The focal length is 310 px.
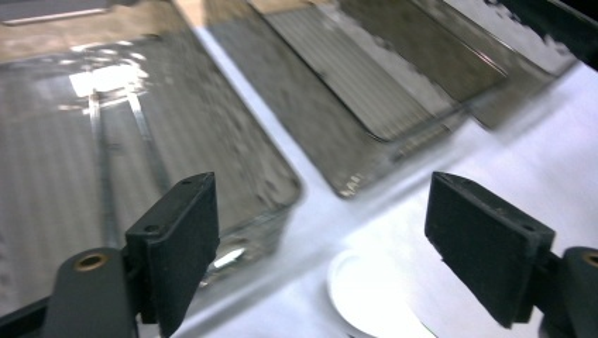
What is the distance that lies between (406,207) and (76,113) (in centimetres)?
27.5

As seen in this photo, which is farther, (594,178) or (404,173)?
(594,178)

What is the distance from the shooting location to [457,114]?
217 mm

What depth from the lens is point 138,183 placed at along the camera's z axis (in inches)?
8.58

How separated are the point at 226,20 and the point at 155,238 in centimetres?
27.3

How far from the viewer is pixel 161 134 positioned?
0.800 ft

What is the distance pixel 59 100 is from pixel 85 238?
128 millimetres

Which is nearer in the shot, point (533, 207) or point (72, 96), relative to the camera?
point (72, 96)

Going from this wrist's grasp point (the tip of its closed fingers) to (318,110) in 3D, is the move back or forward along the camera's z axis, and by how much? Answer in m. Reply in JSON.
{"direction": "forward", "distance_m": 0.103}

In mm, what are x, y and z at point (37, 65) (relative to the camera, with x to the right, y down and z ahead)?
(-226, -90, 262)

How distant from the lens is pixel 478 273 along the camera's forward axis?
0.257 feet

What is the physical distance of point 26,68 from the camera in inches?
10.20

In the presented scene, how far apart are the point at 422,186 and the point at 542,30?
27.8 cm

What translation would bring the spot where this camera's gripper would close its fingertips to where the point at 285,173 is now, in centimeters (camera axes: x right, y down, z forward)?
(-1.7, -0.5, 4.8)

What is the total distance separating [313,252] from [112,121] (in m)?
0.188

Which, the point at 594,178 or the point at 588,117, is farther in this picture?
the point at 588,117

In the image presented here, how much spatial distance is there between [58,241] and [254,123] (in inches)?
5.63

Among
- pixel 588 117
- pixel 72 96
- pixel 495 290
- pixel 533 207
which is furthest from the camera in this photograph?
pixel 588 117

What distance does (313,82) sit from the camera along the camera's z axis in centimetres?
20.7

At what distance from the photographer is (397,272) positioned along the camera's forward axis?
0.710ft

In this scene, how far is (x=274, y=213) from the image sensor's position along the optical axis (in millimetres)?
144

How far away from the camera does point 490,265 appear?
0.074m

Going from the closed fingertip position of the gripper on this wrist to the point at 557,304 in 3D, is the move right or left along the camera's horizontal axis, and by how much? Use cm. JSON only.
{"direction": "right", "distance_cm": 4.1}

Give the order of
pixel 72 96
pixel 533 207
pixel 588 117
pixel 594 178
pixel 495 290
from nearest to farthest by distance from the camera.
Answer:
pixel 495 290 → pixel 72 96 → pixel 533 207 → pixel 594 178 → pixel 588 117

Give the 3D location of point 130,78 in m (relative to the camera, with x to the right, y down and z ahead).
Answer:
(-0.150, -0.081, 0.271)

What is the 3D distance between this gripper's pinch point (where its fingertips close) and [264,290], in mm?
111

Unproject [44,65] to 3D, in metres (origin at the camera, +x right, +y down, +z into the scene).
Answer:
(-0.221, -0.090, 0.263)
